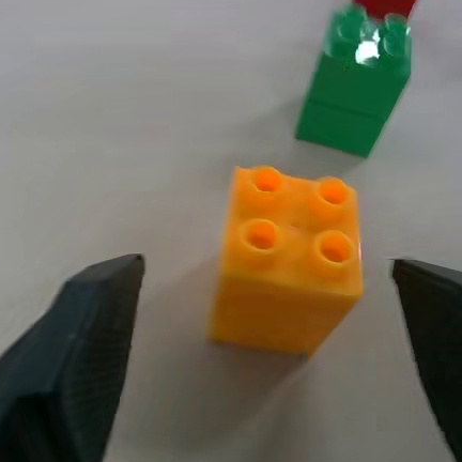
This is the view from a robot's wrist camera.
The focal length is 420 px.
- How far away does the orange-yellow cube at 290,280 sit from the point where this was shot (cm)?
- Around 9.2 centimeters
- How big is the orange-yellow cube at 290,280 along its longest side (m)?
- Around 0.048 meters
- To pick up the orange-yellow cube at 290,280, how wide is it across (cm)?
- Around 3.1 centimeters
